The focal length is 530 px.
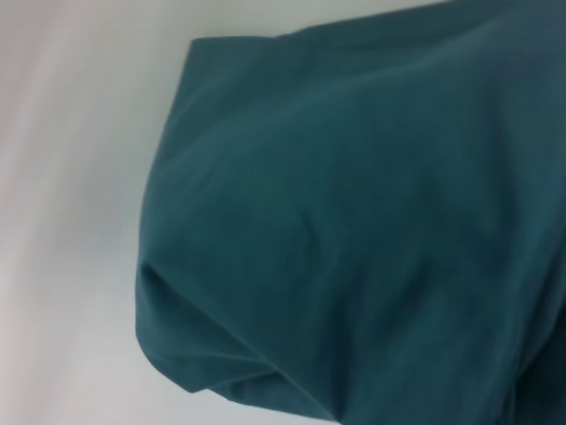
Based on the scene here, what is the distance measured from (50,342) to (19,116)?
23.1 centimetres

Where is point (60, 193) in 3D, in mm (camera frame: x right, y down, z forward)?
(-192, -18, 457)

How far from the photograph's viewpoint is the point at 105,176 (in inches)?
16.91

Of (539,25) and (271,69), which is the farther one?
(271,69)

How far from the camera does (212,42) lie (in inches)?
15.41

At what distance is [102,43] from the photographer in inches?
18.75

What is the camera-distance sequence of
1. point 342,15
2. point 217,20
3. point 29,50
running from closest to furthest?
point 342,15, point 217,20, point 29,50

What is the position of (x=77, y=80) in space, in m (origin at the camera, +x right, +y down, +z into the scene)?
(-0.188, -0.120, 0.483)

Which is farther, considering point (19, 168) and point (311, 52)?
point (19, 168)

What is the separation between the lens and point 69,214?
1.455ft

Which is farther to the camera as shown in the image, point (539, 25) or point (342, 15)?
point (342, 15)

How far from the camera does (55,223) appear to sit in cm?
45.1

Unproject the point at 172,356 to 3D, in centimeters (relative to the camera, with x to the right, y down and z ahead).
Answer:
(-5.9, 7.1, 27.2)

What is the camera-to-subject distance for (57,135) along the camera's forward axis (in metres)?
0.48

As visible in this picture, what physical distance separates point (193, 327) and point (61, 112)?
12.49 inches

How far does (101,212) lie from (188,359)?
0.19 meters

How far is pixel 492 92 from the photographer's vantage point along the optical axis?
0.829 feet

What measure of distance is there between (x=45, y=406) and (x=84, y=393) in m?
0.04

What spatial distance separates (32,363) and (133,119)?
0.21m

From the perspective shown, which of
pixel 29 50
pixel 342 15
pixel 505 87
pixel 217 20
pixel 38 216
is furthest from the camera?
pixel 29 50

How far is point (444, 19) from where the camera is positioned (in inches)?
11.73

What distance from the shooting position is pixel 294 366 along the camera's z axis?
0.751 feet
